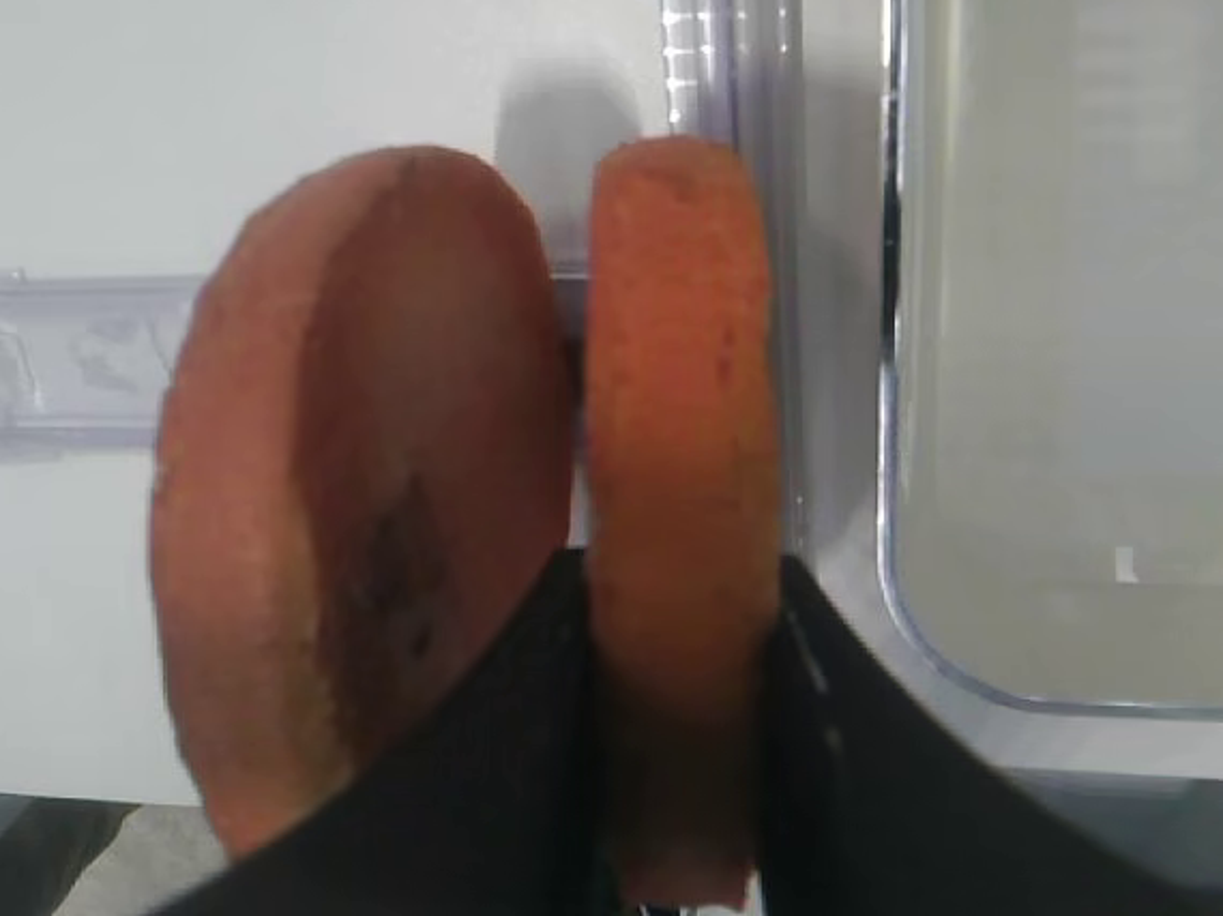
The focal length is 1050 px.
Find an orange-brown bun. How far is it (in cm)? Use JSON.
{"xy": [681, 361], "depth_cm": 9.3}
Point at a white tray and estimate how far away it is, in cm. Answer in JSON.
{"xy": [1099, 273], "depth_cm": 17.4}
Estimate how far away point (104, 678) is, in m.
0.237
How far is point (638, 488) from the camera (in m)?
0.092
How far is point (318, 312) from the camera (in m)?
0.104
